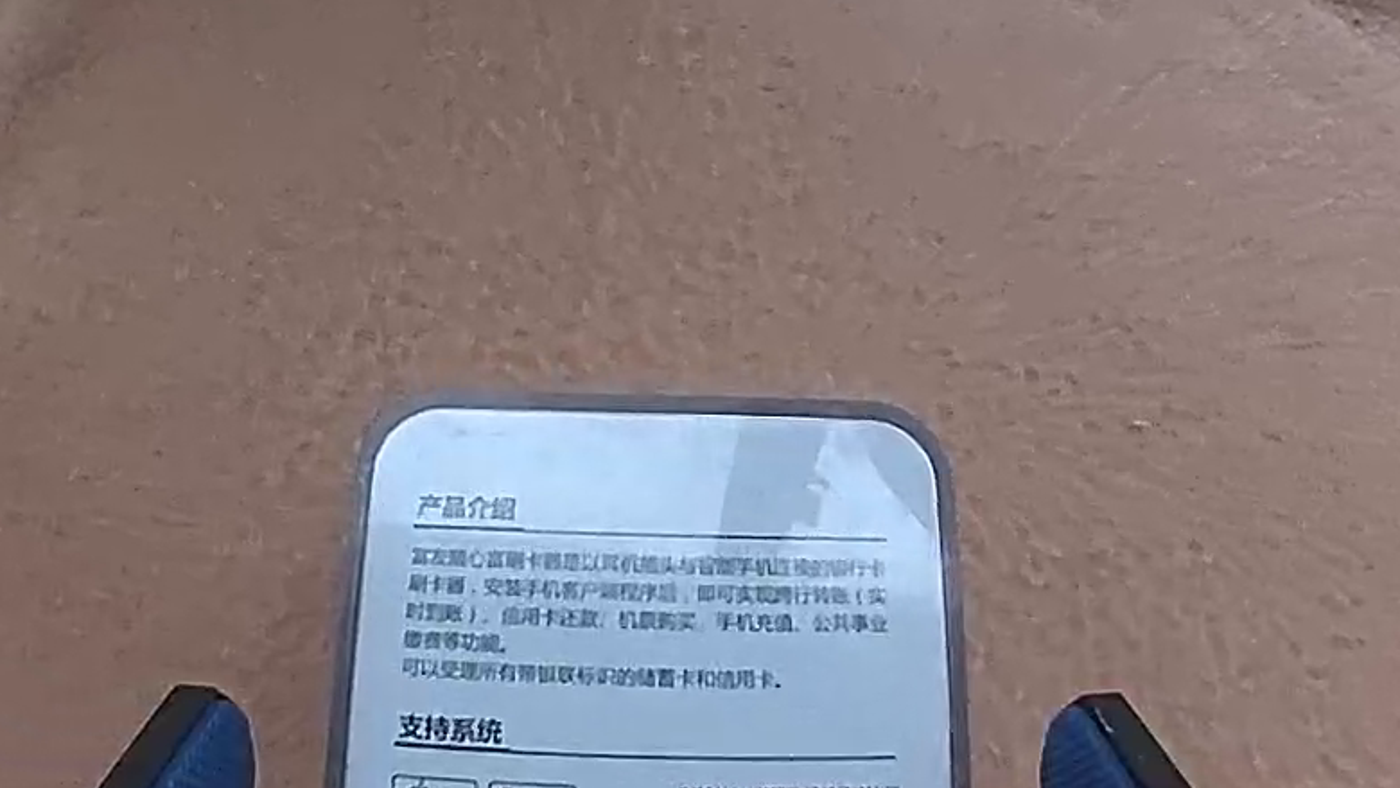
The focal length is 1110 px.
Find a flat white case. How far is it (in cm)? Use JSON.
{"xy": [648, 708], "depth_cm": 11.3}
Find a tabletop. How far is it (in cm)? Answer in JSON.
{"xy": [998, 160], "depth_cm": 17.5}
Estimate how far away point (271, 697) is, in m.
0.136
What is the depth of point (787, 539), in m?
0.121
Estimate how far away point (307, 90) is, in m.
0.179
